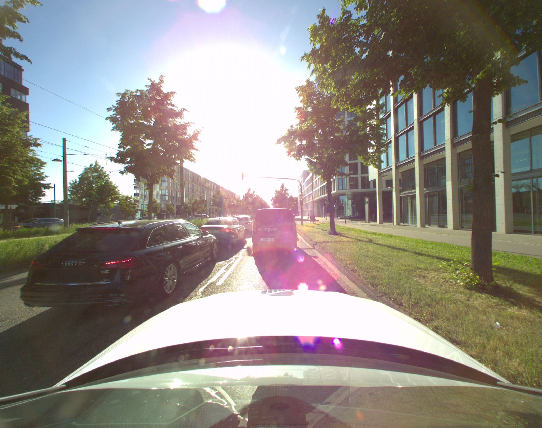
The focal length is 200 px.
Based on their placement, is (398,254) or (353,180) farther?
(353,180)

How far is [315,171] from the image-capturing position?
14.3m

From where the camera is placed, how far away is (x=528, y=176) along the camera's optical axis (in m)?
13.1

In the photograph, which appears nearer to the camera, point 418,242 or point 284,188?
point 418,242

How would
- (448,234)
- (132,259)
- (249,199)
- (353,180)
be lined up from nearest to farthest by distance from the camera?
(132,259) → (448,234) → (353,180) → (249,199)

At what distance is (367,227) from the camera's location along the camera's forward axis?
72.2 feet

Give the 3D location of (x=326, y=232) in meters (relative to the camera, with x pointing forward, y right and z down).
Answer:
(14.18, 3.59, 1.33)

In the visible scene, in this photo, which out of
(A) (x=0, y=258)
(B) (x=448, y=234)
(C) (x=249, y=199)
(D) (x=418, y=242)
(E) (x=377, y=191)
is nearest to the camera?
(A) (x=0, y=258)

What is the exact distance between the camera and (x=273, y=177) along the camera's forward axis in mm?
23786

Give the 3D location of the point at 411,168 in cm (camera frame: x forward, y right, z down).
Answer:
(2458, 1662, -529)

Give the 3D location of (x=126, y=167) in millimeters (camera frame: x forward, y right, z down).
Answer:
(12649, -9238, -2818)

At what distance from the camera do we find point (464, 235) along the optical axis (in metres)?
12.9

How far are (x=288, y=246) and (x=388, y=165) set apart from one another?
82.8ft

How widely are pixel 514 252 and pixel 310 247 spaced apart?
291 inches

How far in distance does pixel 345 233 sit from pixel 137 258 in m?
13.8

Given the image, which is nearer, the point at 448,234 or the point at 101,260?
the point at 101,260

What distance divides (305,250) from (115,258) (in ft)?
21.7

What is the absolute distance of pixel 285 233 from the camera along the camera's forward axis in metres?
7.62

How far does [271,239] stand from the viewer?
7.66 m

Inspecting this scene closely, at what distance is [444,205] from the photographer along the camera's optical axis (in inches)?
787

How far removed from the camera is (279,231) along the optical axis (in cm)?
760

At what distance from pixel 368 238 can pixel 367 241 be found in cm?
115

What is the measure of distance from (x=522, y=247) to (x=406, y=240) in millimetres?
3982
